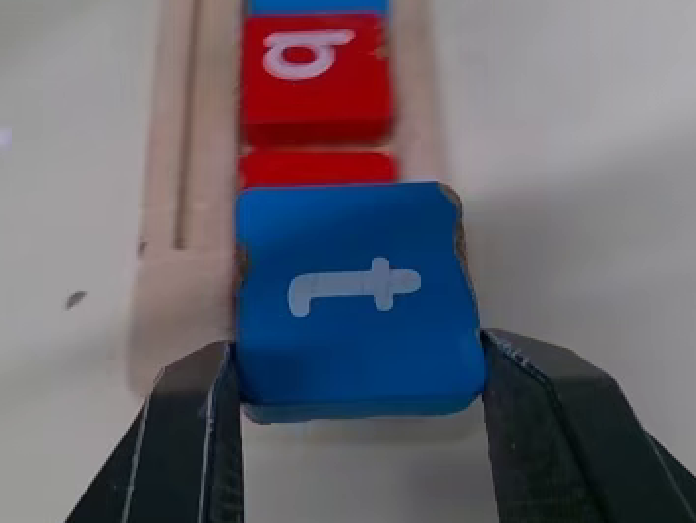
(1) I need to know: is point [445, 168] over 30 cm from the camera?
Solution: no
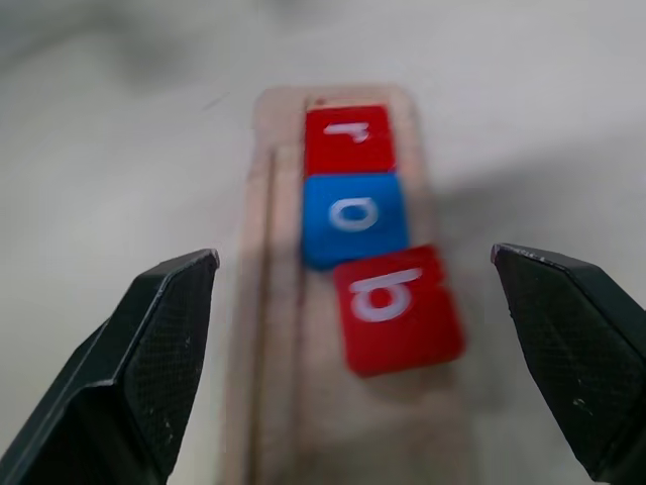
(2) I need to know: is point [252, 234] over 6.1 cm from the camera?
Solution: yes
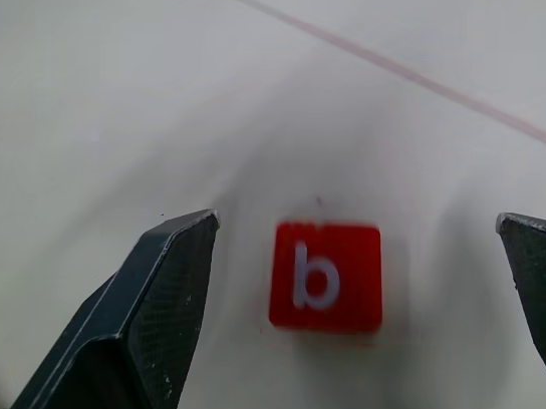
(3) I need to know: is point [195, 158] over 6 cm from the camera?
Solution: yes
